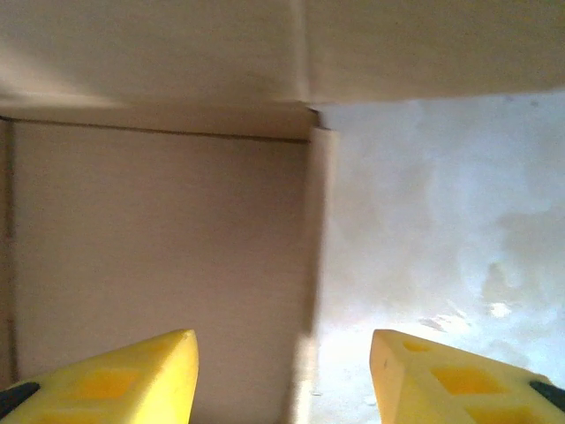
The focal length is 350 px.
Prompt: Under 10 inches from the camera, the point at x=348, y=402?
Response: Yes.

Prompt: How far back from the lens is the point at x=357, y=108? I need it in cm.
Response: Approximately 12.8 centimeters.

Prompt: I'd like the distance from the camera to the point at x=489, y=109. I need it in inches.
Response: That's 4.7 inches.

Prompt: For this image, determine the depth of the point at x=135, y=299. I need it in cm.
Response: Its depth is about 15.8 centimeters.

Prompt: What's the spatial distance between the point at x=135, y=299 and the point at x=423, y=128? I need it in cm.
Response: It comes to 14.1 centimeters.

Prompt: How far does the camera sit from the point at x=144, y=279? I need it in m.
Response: The camera is 0.155 meters from the point at x=144, y=279.

